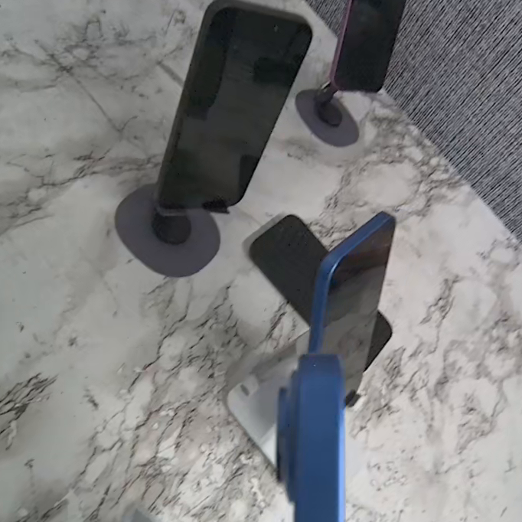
[INFO] the phone at (251, 46) size along longest axis: 14 cm.
[INFO] viewer distance to the phone at (251, 46): 30 cm.
[INFO] true distance the phone at (251, 46) to the grey round stand at (174, 243): 17 cm.
[INFO] sensor-to-grey round stand at (174, 243) distance: 42 cm.
